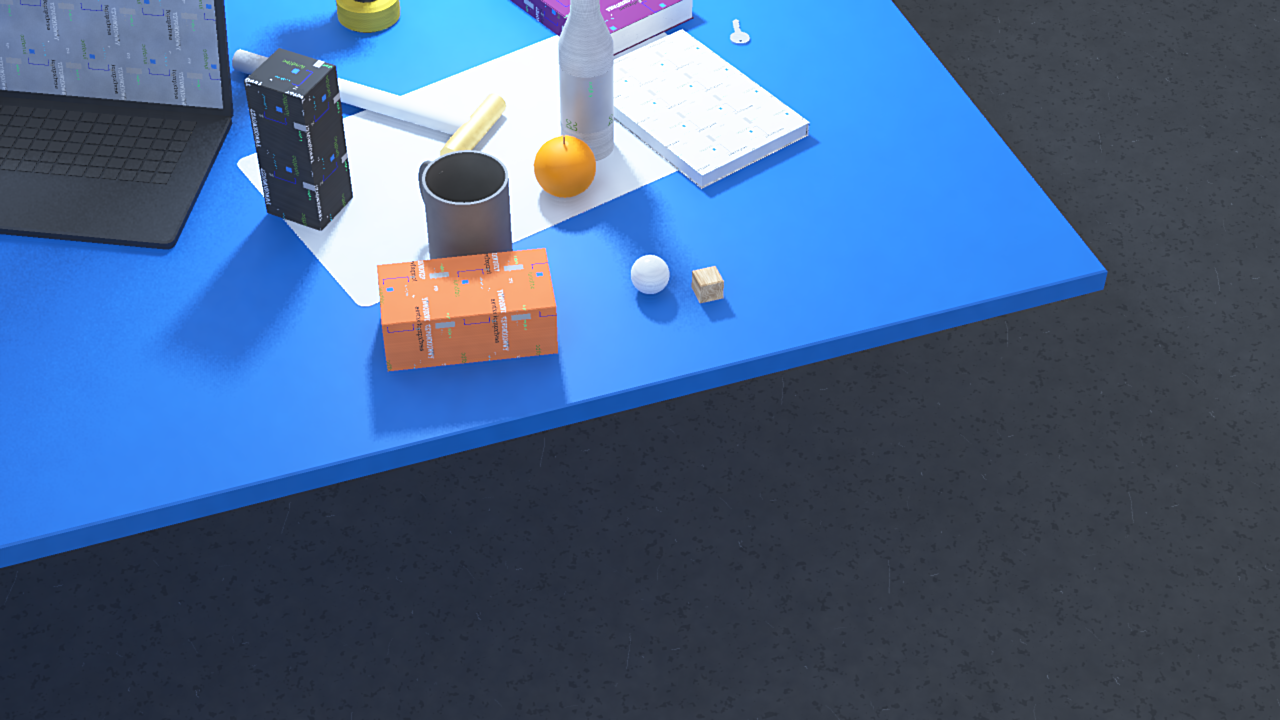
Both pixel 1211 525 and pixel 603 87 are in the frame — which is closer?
pixel 603 87

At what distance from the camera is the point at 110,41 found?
209.1cm

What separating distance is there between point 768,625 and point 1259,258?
1.13 m

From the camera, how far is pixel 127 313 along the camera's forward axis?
6.248 ft

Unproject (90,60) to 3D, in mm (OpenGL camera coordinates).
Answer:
(-618, 337, -2106)

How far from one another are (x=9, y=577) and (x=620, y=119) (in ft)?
3.65

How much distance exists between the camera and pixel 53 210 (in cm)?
200.1

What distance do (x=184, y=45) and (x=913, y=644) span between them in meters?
1.21

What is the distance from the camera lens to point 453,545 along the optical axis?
8.588 feet

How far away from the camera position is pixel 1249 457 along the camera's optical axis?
2745 millimetres

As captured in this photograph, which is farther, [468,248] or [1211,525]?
[1211,525]

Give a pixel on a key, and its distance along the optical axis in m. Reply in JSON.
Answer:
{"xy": [738, 35], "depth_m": 2.253}

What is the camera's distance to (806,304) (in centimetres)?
191.9

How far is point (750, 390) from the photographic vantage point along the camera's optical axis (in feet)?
9.31

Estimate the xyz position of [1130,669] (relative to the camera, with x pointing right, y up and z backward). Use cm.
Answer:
(64.8, -40.9, -247.3)

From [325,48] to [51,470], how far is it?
27.59 inches

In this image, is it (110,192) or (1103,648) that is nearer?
(110,192)

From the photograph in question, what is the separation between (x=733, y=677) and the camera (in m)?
2.46
